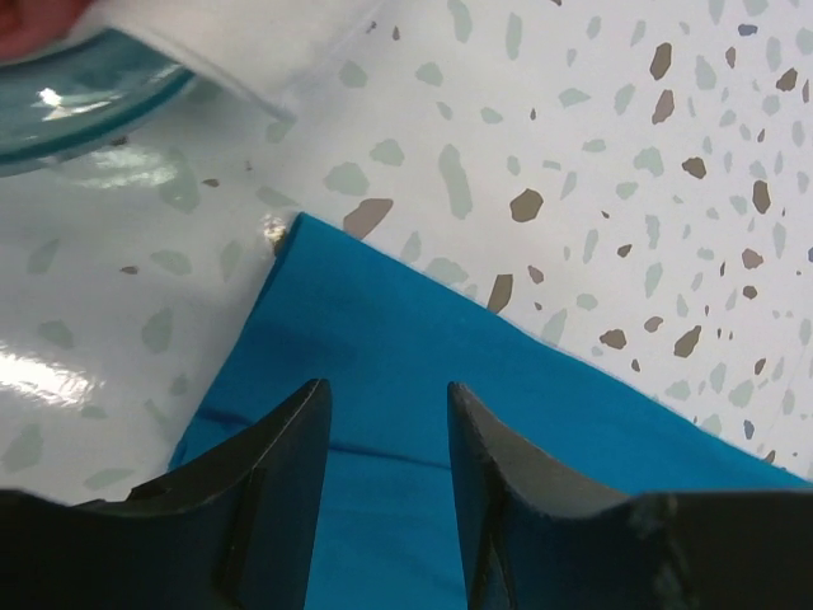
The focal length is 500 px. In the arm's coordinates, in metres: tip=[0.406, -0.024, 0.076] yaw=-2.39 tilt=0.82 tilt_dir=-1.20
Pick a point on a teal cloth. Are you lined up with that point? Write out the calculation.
Teal cloth: at (343, 314)
Spot straight below the gripper: (336, 354)
Offset right in the picture: about 0.003 m
Offset up in the picture: about 0.016 m
Picture right, in the arm's axes = (cos(yaw), sin(yaw)) = (cos(-2.39), sin(-2.39)) = (-0.731, -0.683)
Picture up, in the arm's axes = (-sin(yaw), cos(yaw)) = (0.683, -0.731)
Move = offset right * picture right + offset up * picture up = 0.003 * (-0.731, -0.683) + 0.016 * (0.683, -0.731) = (0.009, -0.014) m
Target = tip + move = (0.406, -0.024) + (0.009, -0.014) = (0.415, -0.038) m
Distance to move = sqrt(0.009^2 + (-0.014)^2) = 0.017 m
Lined up (within 0.02 m)? 0.017 < 0.02, so yes
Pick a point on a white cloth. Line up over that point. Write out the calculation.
White cloth: at (258, 47)
Spot straight below the gripper: (336, 354)
Offset right in the picture: about -0.037 m
Offset up in the picture: about 0.083 m
Picture right, in the arm's axes = (cos(yaw), sin(yaw)) = (cos(-2.39), sin(-2.39)) = (-0.731, -0.683)
Picture up, in the arm's axes = (-sin(yaw), cos(yaw)) = (0.683, -0.731)
Move = offset right * picture right + offset up * picture up = -0.037 * (-0.731, -0.683) + 0.083 * (0.683, -0.731) = (0.084, -0.035) m
Target = tip + move = (0.406, -0.024) + (0.084, -0.035) = (0.490, -0.059) m
Distance to move = sqrt(0.084^2 + (-0.035)^2) = 0.091 m
Lined up before the move (within 0.02 m)? 0.091 >= 0.02, so no
